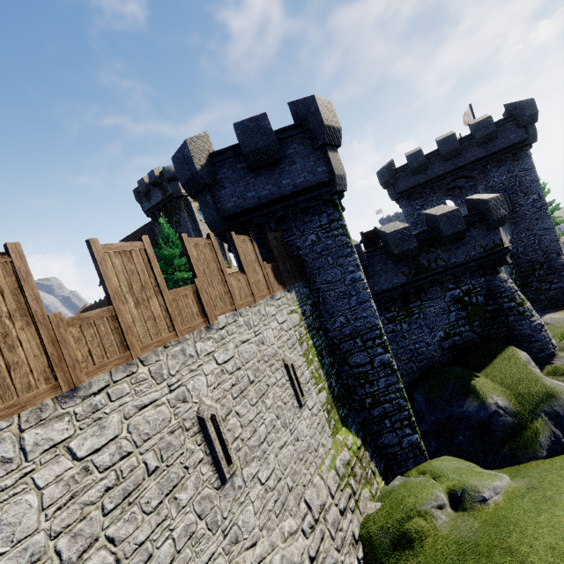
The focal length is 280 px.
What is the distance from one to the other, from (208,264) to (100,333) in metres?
3.06

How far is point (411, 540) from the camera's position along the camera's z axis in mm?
8023

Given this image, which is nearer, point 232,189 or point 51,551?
point 51,551

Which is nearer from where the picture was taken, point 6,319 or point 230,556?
point 6,319

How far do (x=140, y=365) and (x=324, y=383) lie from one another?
7.32 m

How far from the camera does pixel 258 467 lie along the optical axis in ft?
21.8

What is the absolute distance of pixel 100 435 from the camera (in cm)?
420

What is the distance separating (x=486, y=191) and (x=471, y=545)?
24.8 m

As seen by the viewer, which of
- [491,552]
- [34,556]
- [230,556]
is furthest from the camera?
[491,552]

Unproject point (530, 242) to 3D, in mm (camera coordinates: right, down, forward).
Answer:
(20233, -3198, 23000)

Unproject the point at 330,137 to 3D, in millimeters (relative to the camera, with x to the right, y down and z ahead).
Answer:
(1940, -5751, 11188)

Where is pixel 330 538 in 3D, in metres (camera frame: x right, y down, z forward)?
(1.28, 6.86, 7.54)

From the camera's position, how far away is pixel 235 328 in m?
7.36

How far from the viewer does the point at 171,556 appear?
14.9 feet

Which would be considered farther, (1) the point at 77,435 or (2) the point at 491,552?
(2) the point at 491,552

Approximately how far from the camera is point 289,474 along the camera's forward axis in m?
7.48

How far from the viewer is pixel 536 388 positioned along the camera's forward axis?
12.8m

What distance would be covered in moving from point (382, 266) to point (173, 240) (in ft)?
71.0

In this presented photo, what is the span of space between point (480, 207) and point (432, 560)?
55.1 feet

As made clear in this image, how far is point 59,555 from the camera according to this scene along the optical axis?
137 inches

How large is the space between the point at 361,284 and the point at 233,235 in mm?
6203

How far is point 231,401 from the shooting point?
6520mm

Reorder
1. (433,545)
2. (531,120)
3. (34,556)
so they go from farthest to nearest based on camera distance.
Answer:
1. (531,120)
2. (433,545)
3. (34,556)
